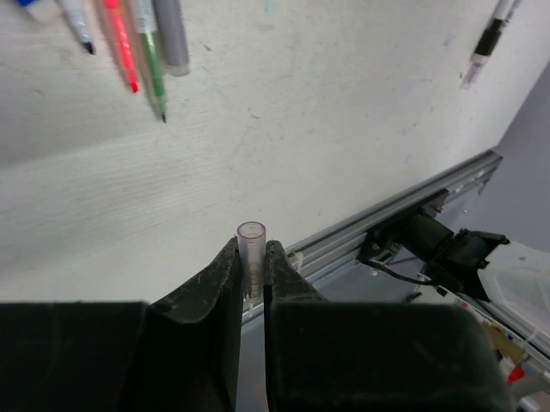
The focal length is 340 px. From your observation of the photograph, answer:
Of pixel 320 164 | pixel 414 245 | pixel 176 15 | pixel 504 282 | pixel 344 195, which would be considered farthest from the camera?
pixel 414 245

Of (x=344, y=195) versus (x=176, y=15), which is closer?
(x=176, y=15)

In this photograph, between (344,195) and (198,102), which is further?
(344,195)

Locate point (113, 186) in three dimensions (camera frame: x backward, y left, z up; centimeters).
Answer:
(-18.7, 8.7, 1.3)

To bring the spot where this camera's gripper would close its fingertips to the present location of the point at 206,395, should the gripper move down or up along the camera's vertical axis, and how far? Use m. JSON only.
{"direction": "down", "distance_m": 0.019}

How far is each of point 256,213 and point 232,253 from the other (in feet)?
0.530

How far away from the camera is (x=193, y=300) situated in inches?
3.17

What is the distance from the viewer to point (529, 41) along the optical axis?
0.419 metres

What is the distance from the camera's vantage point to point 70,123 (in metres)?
0.155

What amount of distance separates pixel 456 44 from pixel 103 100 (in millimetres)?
323

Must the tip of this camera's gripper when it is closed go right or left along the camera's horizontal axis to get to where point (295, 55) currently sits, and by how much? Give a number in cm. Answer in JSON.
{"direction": "right", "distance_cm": 2.2}

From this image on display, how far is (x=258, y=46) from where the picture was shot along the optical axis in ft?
0.627

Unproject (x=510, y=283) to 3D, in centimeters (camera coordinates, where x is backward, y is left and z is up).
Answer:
(-38.4, -27.8, -8.6)

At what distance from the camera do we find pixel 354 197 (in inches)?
14.86

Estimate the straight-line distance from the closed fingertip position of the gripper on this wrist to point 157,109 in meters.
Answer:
0.089

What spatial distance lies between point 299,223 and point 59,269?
0.685ft

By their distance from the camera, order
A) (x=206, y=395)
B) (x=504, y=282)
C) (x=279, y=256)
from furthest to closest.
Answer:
(x=504, y=282)
(x=279, y=256)
(x=206, y=395)

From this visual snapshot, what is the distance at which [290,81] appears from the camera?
22.2 cm

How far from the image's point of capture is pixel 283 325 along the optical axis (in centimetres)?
3.3

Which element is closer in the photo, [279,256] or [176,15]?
[279,256]

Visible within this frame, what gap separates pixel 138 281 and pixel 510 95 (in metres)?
0.557

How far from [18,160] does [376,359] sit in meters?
0.175

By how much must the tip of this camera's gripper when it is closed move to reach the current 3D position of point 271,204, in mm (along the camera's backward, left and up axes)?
(-140, -8, 21)

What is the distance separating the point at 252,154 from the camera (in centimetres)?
23.9

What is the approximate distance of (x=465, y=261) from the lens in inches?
16.93

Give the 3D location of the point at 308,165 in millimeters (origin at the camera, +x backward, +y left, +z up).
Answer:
(-288, -34, 38)

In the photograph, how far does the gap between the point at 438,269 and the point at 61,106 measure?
18.45 inches
